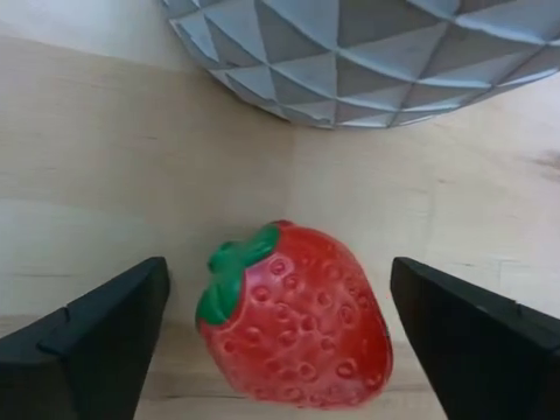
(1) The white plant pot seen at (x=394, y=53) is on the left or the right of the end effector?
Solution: Should be right.
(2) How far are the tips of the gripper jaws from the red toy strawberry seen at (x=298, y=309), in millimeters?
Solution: Something like 31 millimeters.
